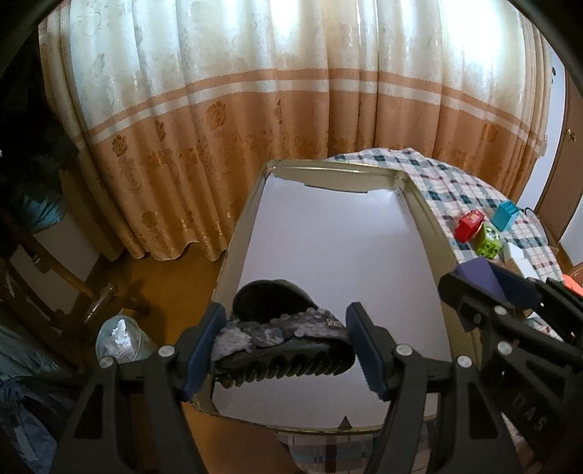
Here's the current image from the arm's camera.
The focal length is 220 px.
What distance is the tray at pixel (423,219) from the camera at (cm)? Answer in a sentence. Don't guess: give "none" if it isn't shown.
The estimated depth of the tray at pixel (423,219) from the camera is 22 cm.
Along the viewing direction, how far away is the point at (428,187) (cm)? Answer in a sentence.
Along the camera's viewing axis, the point at (428,187) is 32 cm out.
